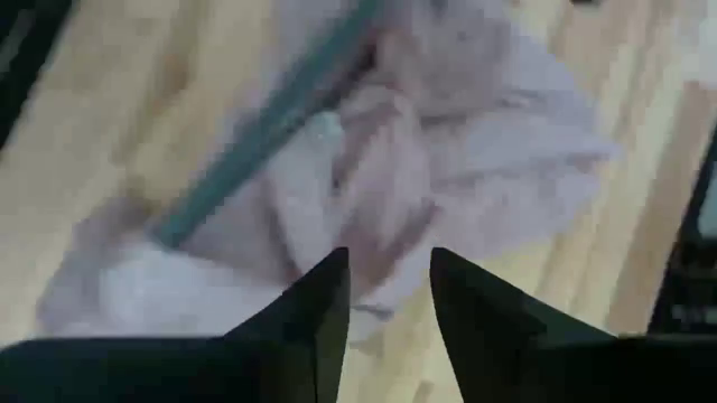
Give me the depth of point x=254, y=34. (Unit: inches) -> ~16.2 in.
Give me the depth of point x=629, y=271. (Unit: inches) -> ~17.5 in.
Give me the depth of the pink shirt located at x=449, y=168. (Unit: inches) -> ~15.7 in.
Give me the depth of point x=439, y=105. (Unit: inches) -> ~15.5 in.
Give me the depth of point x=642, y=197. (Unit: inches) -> ~17.8 in.
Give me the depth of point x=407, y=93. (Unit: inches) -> ~14.8 in.
